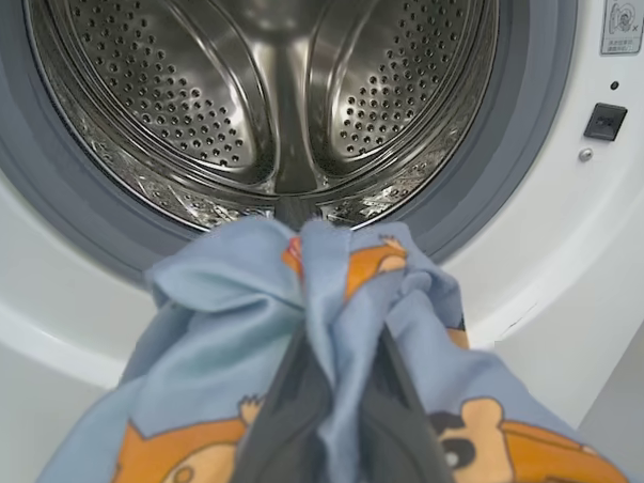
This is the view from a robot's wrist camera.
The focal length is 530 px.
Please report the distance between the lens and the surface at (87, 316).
0.356 meters or so.
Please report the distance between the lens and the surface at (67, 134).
0.352 meters or so.
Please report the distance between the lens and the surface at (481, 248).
0.359 meters or so.
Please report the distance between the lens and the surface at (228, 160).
0.682 meters or so.
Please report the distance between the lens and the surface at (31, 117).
0.296 meters or so.
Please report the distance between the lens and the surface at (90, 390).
0.364 meters or so.
